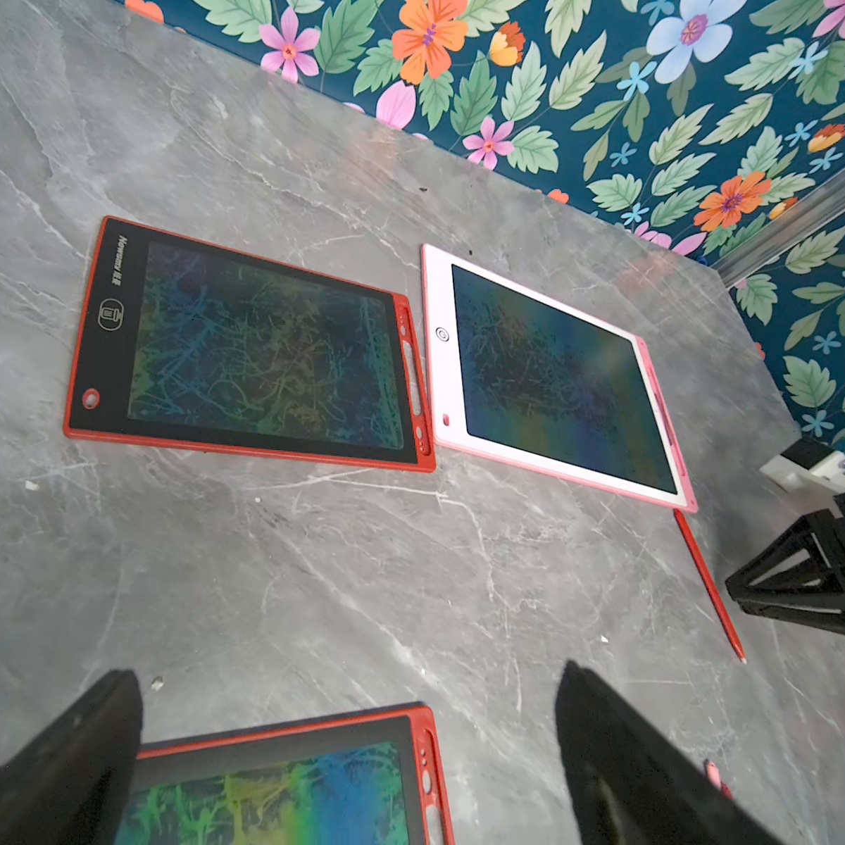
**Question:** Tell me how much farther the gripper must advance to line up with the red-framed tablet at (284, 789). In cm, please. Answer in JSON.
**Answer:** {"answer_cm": 5.7}

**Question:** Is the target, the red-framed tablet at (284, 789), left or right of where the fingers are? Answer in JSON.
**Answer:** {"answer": "left"}

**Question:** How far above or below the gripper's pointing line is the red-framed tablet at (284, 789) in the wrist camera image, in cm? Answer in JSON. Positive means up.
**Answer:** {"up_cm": -14.4}

